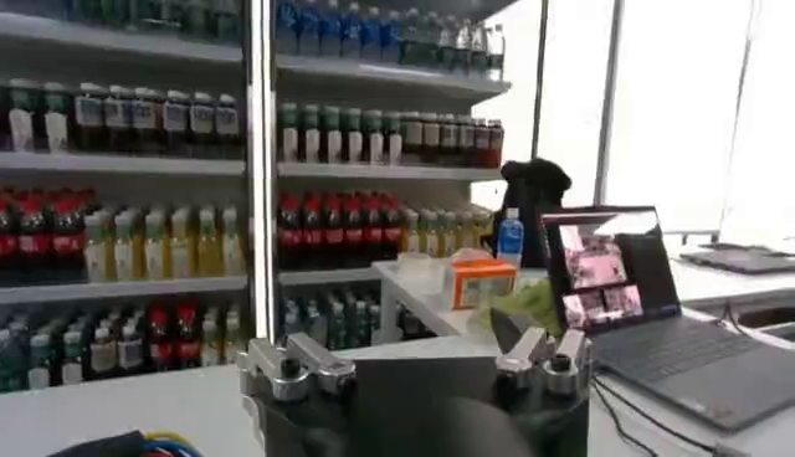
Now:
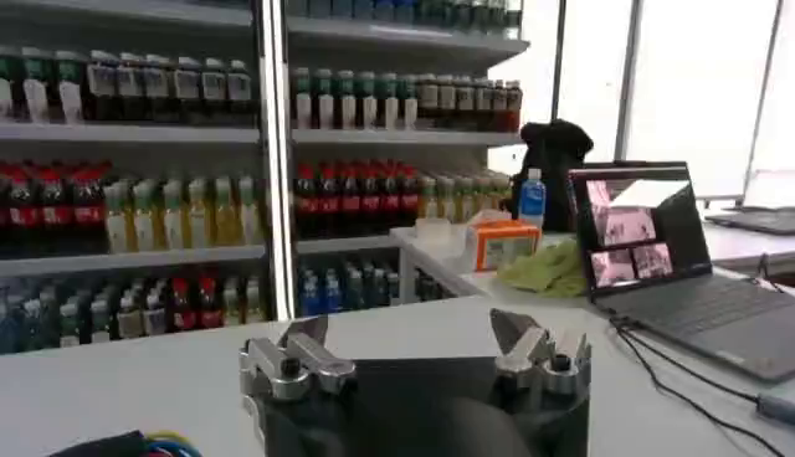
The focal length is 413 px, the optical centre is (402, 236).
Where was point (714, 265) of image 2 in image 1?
[684, 306]
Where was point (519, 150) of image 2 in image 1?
[501, 185]
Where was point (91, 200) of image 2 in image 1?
[71, 229]
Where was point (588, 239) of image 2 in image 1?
[560, 282]
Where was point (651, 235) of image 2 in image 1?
[622, 277]
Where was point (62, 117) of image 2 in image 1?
[47, 146]
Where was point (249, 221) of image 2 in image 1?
[231, 252]
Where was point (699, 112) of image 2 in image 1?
[675, 150]
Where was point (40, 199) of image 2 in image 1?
[18, 227]
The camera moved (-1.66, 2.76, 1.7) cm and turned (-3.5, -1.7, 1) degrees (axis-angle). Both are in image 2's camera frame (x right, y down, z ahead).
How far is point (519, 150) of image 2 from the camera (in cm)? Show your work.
Same point in image 1: (501, 185)
Lens distortion: small
With the camera's turn undone = (501, 185) rotated by (3.5, 1.7, -1) degrees = (514, 157)
Parallax in y = 157 - 150 = 7 px, too small to triangulate
Estimated depth ≈ 167.8 cm
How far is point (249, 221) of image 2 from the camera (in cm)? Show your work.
Same point in image 1: (231, 252)
Lens distortion: small
With the camera's turn undone = (231, 252) rotated by (3.5, 1.7, -1) degrees = (245, 230)
Parallax in y = 230 - 221 = 9 px, too small to triangulate
Estimated depth ≈ 128.9 cm
